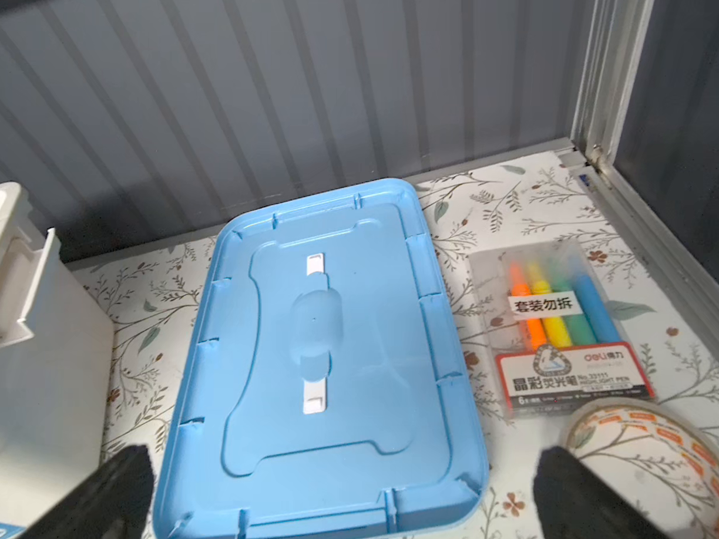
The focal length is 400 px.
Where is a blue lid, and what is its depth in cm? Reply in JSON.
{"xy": [327, 444], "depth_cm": 29.9}
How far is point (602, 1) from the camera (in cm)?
39.3
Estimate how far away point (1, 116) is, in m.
0.443
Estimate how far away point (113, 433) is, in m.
0.359
